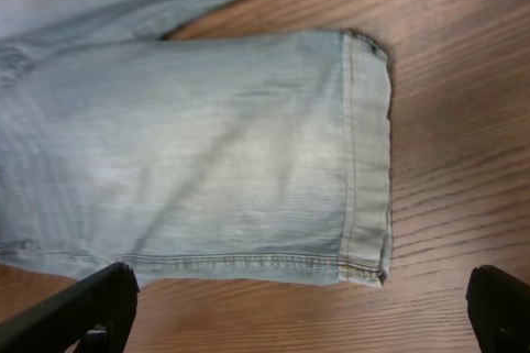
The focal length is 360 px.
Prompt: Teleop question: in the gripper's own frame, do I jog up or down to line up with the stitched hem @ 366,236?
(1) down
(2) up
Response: 1

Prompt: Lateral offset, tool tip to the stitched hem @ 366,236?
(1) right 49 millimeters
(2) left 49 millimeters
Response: 1

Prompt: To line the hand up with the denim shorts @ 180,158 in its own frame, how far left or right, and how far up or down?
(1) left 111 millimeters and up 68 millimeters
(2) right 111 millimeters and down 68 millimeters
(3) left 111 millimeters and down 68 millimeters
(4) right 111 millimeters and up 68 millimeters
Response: 3

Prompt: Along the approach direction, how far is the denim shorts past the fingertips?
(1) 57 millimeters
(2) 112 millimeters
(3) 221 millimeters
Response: 3

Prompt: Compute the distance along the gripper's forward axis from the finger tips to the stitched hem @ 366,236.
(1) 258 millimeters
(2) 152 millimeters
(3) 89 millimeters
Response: 2

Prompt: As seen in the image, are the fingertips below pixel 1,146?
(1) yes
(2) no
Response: 1

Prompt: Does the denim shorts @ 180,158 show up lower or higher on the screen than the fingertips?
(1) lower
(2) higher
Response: 2

